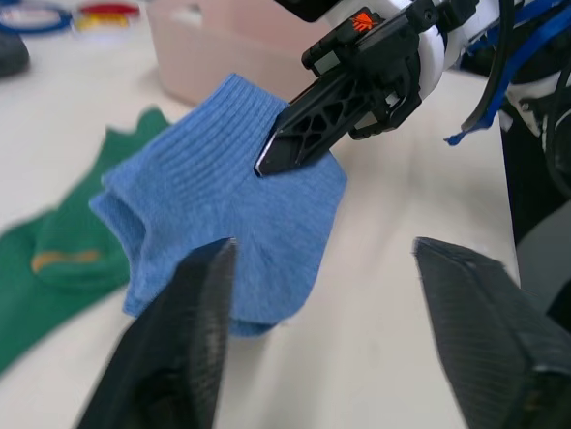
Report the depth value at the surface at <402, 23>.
roughly 7 in
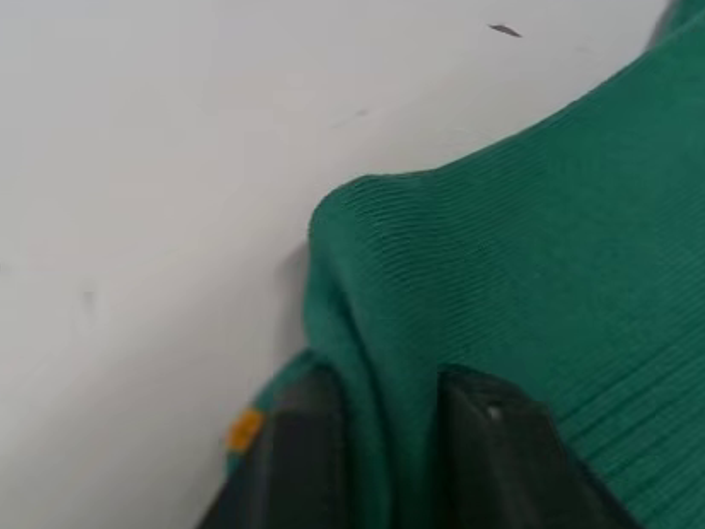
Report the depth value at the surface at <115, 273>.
roughly 5 in
